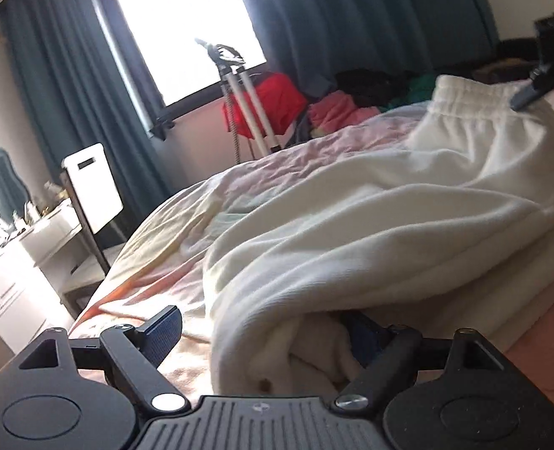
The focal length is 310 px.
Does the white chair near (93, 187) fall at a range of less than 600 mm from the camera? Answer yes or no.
No
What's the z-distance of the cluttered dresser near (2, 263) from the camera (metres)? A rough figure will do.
0.81 m.
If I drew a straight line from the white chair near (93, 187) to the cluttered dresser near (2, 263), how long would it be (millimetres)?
About 532 mm, straight-line.
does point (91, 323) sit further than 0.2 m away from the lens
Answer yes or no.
Yes
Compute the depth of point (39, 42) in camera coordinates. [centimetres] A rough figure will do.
It's 136 cm away.
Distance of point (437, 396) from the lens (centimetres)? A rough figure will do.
6 cm or so.
